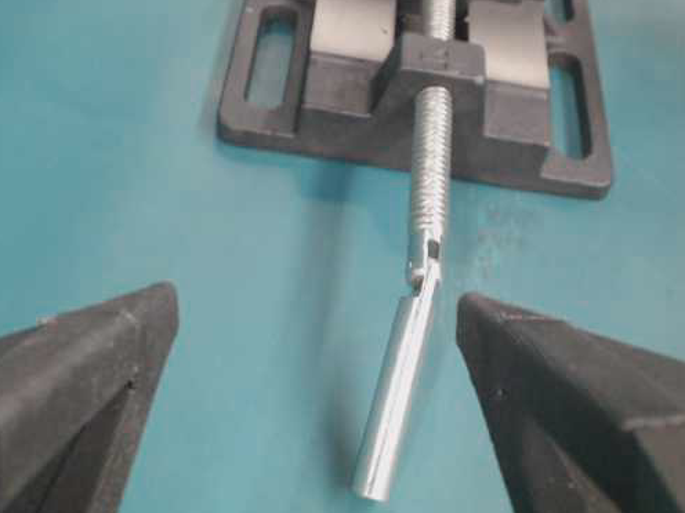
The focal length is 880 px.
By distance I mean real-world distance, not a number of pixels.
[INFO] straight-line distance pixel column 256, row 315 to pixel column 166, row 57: 137 millimetres.
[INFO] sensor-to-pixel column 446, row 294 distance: 330 millimetres.
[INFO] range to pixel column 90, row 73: 369 millimetres.
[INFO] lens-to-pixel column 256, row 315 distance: 312 millimetres.
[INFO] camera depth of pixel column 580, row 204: 367 millimetres.
